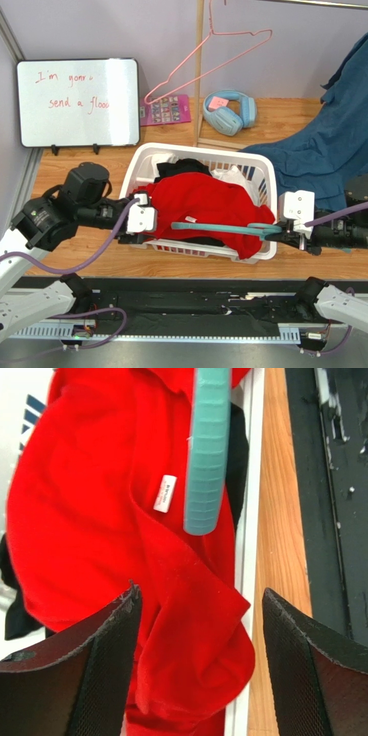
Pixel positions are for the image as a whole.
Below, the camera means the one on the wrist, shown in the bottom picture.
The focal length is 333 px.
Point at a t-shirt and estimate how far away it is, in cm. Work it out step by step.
Position in the image: (87, 522)
Endpoints: (15, 574), (234, 534)
Size in pixels = √((234 − 15)² + (574 − 534)²) = 223 px
True size ≈ 16.2 cm
Depth = focal length × true size / size in pixels = 333 × 16.2 / 223 = 24.2 cm
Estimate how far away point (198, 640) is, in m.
0.187
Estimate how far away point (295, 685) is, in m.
0.093
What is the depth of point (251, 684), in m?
0.385
